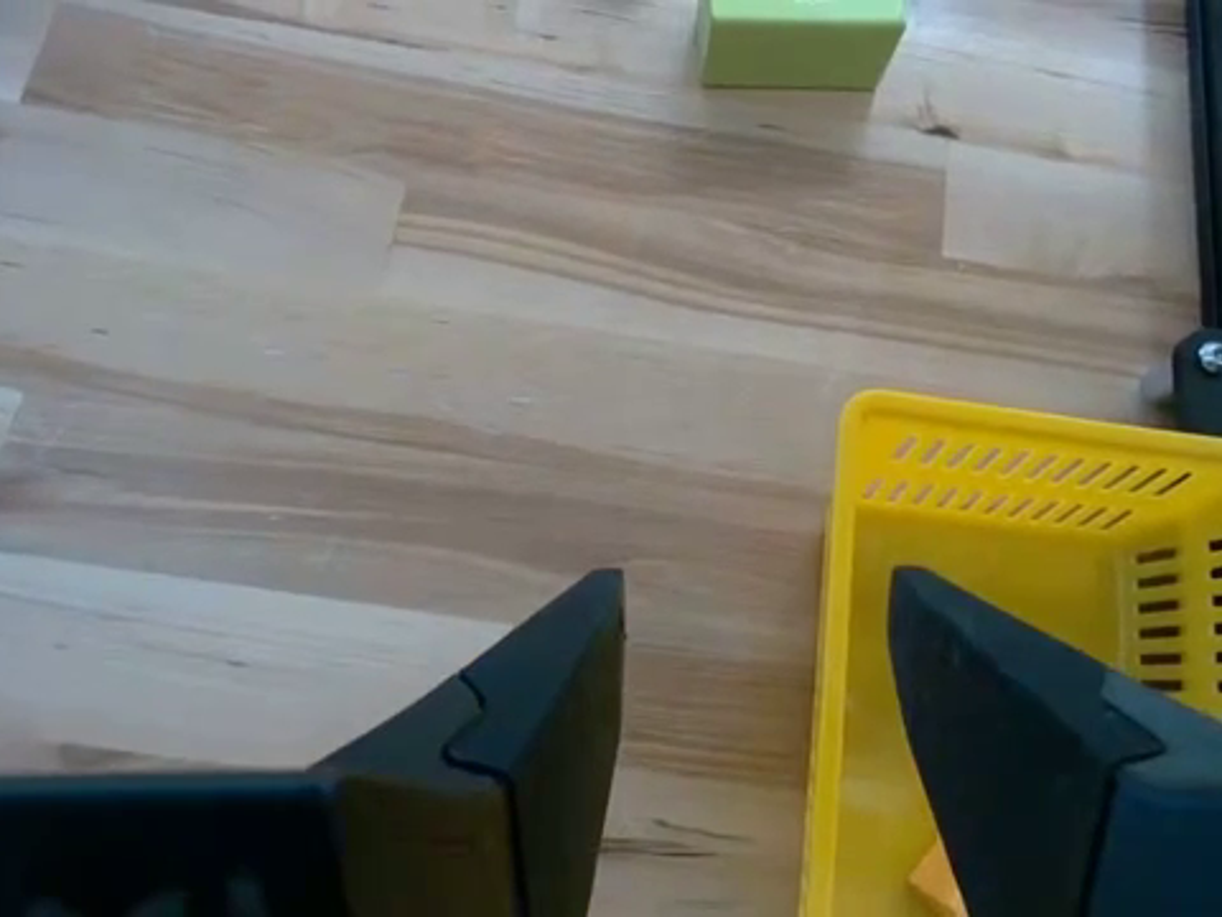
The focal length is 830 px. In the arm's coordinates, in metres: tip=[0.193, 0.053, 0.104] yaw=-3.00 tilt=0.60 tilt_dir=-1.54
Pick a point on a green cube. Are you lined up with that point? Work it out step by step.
Green cube: pixel (777, 42)
Where the gripper would land if it went straight down: (694, 633)
Error right in the picture ≈ 0.025 m
Error up in the picture ≈ 0.181 m
Picture right, in the arm's axes = (cos(yaw), sin(yaw)) = (cos(-3.00), sin(-3.00)) = (-0.990, -0.141)
Picture up, in the arm's axes = (-sin(yaw), cos(yaw)) = (0.141, -0.990)
Move = error right × picture right + error up × picture up = 0.025 × (-0.990, -0.141) + 0.181 × (0.141, -0.990) = (0.001, -0.183) m
Target = tip + move = (0.193, 0.053) + (0.001, -0.183) = (0.194, -0.130) m
Length of the move = √(0.001² + (-0.183)²) = 0.183 m
Lined up (within 0.02 m)? 0.183 ≥ 0.02, so no
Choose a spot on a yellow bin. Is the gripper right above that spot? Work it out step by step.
Yellow bin: pixel (1126, 531)
Where the gripper would land if it went straight down: (694, 633)
Error right in the picture ≈ 0.123 m
Error up in the picture ≈ 0.028 m
Picture right, in the arm's axes = (cos(yaw), sin(yaw)) = (cos(-3.00), sin(-3.00)) = (-0.990, -0.141)
Picture up, in the arm's axes = (-sin(yaw), cos(yaw)) = (0.141, -0.990)
Move = error right × picture right + error up × picture up = 0.123 × (-0.990, -0.141) + 0.028 × (0.141, -0.990) = (-0.118, -0.045) m
Target = tip + move = (0.193, 0.053) + (-0.118, -0.045) = (0.075, 0.008) m
Length of the move = √((-0.118)² + (-0.045)²) = 0.126 m
Lined up (within 0.02 m)? 0.126 ≥ 0.02, so no
